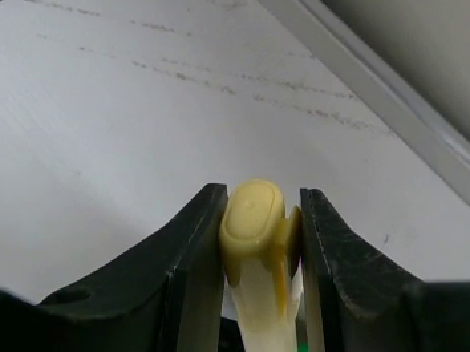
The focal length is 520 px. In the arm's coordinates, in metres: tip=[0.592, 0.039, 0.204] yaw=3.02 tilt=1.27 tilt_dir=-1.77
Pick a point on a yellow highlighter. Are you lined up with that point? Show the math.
Yellow highlighter: pixel (260, 239)
Going straight down, the gripper lands at: (263, 196)
Gap right in the picture ≈ -0.006 m
Gap up in the picture ≈ -0.018 m
Picture right, in the arm's axes = (cos(yaw), sin(yaw)) = (cos(3.02), sin(3.02)) = (-0.993, 0.121)
Picture up, in the arm's axes = (-sin(yaw), cos(yaw)) = (-0.121, -0.993)
Move = gap right × picture right + gap up × picture up = -0.006 × (-0.993, 0.121) + (-0.018) × (-0.121, -0.993) = (0.008, 0.017) m
Goal = tip + move = (0.592, 0.039) + (0.008, 0.017) = (0.600, 0.056) m
Distance to move = √(0.008² + 0.017²) = 0.019 m
Lined up (within 0.02 m)? 0.019 < 0.02, so yes
